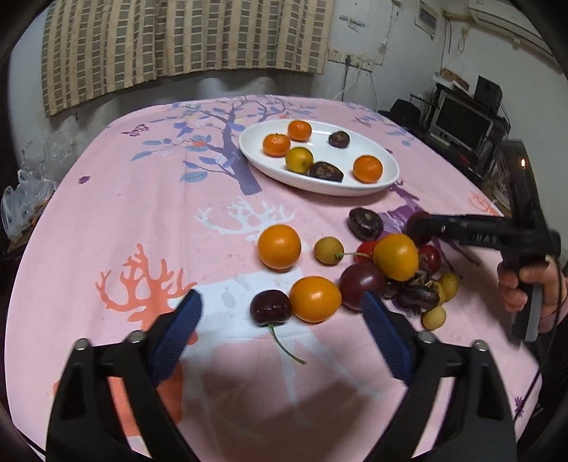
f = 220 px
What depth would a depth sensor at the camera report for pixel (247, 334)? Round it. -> Roughly 14 cm.
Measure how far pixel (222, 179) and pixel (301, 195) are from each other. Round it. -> Around 11 cm, point to point.
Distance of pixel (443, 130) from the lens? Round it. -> I'd estimate 112 cm.
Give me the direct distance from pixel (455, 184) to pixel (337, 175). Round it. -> Estimated: 34 cm.
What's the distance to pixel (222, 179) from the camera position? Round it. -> Around 28 cm.
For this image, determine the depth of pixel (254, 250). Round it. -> 20 cm from the camera.
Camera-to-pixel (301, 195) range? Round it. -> 26 cm from the camera.
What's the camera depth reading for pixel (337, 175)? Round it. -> 26 cm from the camera.
